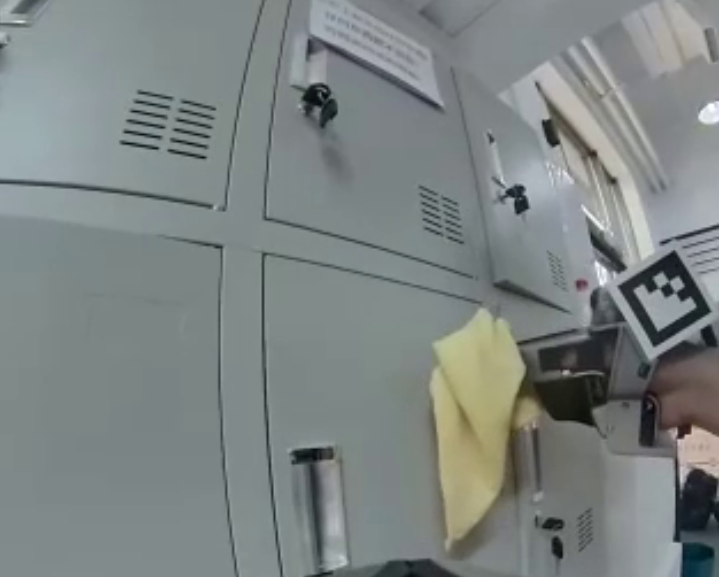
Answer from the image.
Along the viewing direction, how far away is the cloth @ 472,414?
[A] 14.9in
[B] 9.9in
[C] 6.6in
[B]
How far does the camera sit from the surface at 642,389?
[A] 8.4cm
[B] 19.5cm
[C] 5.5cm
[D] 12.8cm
[B]
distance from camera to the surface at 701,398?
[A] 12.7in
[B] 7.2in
[B]
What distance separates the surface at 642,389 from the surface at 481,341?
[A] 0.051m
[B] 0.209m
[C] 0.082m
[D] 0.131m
[D]
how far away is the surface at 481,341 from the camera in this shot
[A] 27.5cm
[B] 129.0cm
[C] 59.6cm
[A]
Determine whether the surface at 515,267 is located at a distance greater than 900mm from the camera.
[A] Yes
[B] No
[B]
